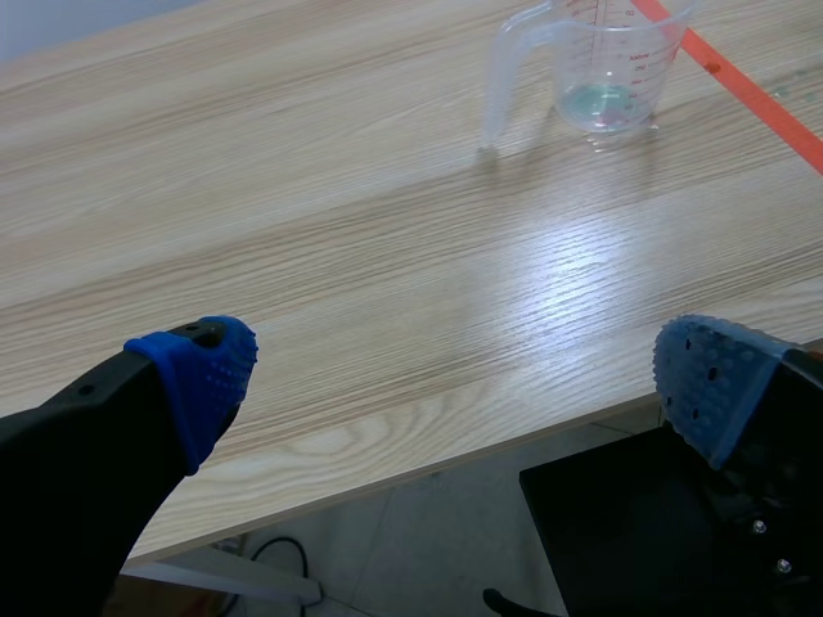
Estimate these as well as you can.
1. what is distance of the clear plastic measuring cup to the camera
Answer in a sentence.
That's 309 millimeters.
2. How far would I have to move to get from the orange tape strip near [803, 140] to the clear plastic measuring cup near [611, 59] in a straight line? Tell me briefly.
Somewhere around 148 millimeters.
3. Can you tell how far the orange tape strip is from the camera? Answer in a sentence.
It's 336 millimeters away.
